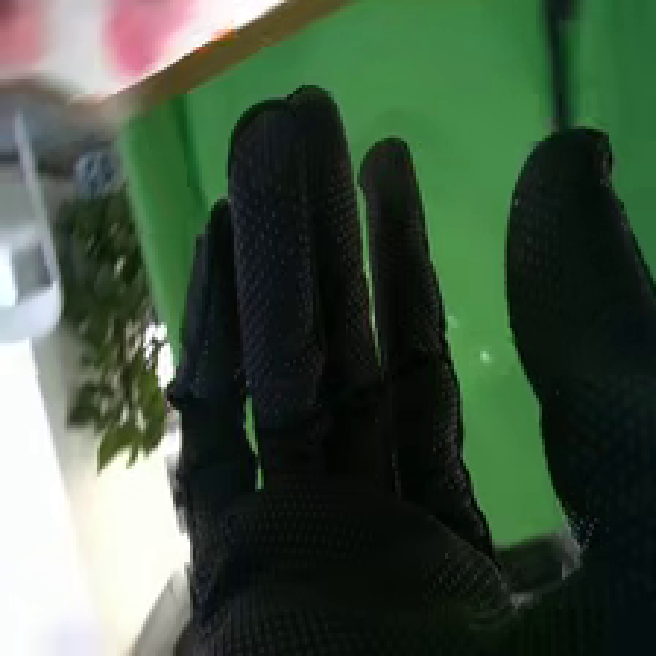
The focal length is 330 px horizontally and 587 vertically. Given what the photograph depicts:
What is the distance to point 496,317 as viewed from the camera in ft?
3.83

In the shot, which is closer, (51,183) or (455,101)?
(455,101)

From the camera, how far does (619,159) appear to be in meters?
1.01

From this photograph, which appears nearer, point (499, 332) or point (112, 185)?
point (499, 332)

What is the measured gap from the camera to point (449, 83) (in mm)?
1075

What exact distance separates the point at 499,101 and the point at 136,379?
107.49 inches

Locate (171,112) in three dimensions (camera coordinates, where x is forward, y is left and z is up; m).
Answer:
(1.269, 0.616, 0.462)

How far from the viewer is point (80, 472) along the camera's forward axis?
2.46 meters

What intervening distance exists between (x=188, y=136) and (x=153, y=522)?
260.2cm

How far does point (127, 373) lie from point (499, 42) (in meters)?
2.77

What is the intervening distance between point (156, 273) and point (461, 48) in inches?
45.82

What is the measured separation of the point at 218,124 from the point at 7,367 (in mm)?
2135

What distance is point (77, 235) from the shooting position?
2475 millimetres

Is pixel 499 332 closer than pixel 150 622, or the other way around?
pixel 499 332

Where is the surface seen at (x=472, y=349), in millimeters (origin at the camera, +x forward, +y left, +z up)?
(1190, -512, -50)

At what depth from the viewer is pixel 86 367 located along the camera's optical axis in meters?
2.55

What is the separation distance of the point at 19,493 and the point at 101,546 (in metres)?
0.56

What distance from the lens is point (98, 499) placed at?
2.56 metres

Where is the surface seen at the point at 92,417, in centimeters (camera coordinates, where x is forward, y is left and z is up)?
(256.3, 186.6, -40.4)

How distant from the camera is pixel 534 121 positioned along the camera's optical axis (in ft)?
3.51

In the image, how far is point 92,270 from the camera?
2.51 meters
